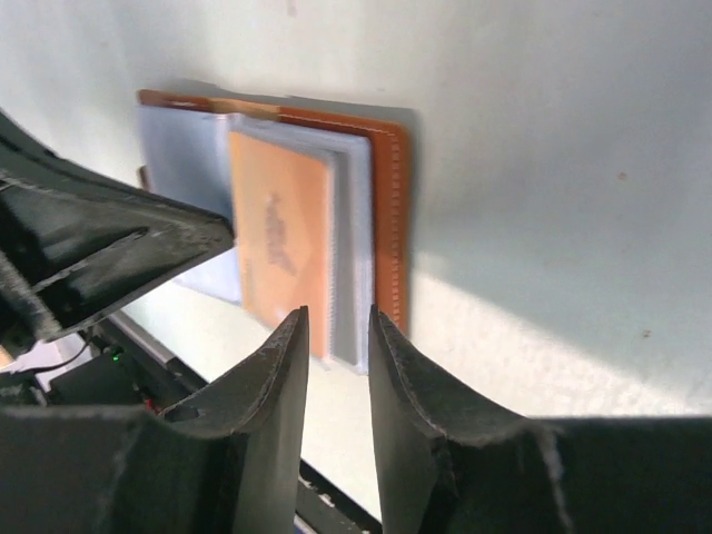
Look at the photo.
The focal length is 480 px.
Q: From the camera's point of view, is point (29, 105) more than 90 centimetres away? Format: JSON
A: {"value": false}
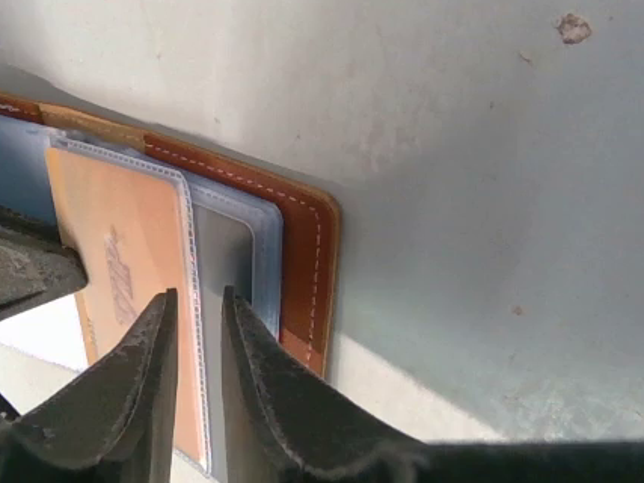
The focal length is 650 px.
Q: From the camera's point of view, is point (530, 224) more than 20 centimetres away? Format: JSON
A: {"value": false}
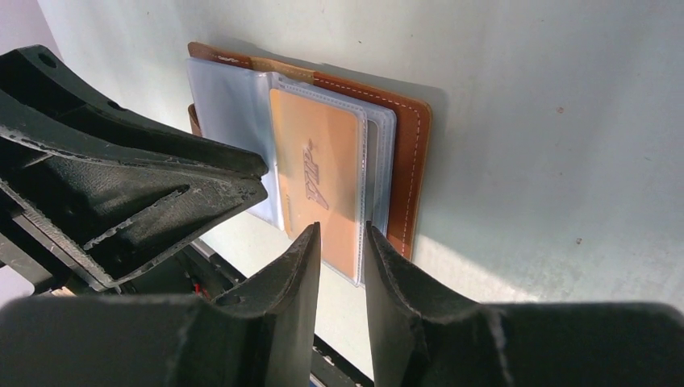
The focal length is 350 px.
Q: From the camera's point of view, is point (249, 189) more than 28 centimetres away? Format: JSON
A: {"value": false}
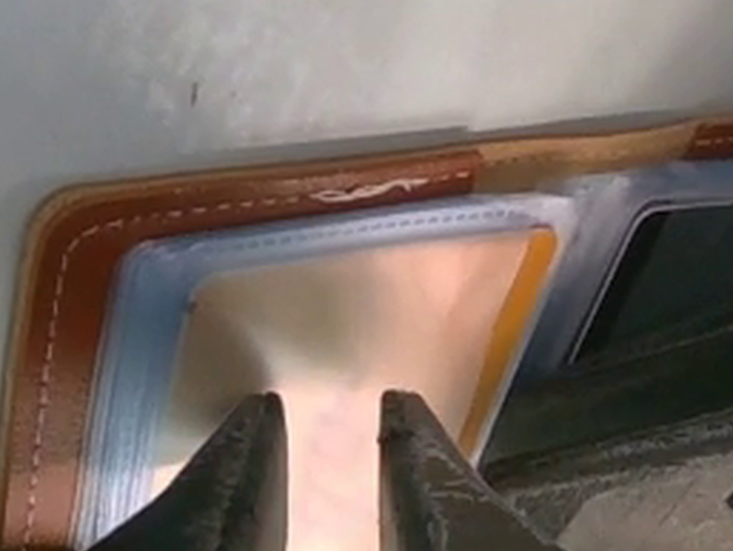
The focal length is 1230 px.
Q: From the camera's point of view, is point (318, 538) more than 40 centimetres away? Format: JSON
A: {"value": false}
